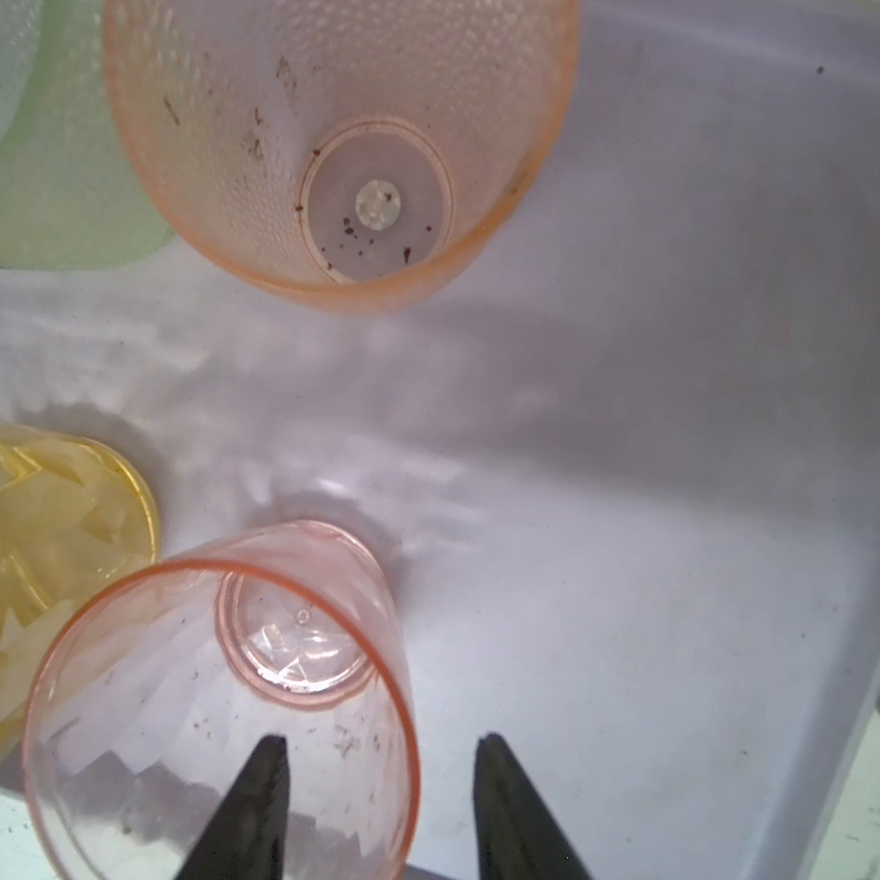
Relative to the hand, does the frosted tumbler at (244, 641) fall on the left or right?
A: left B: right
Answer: A
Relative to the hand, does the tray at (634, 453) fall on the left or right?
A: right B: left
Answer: A
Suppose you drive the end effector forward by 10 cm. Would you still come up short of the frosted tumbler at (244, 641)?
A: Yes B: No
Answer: B
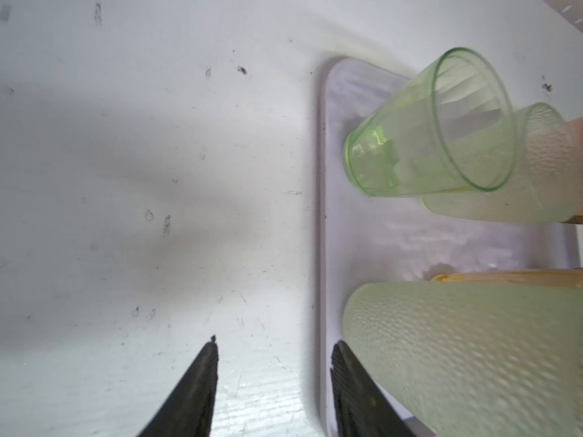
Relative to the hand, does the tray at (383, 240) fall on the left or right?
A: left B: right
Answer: B
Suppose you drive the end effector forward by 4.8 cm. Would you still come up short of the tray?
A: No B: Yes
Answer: B
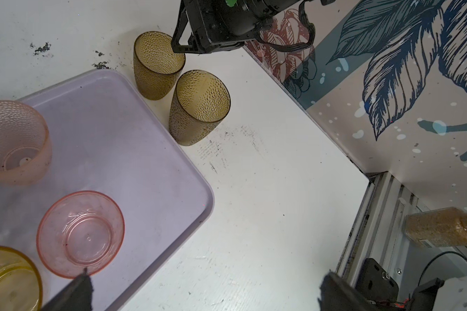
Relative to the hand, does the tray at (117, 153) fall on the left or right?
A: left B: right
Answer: A
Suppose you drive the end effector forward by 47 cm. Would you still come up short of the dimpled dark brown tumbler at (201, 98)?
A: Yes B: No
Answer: B
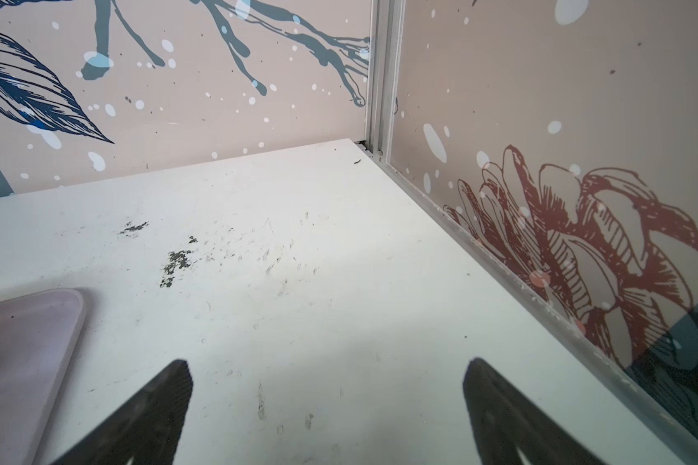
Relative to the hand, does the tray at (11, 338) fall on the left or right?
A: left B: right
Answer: A
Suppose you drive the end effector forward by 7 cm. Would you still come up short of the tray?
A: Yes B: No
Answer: A
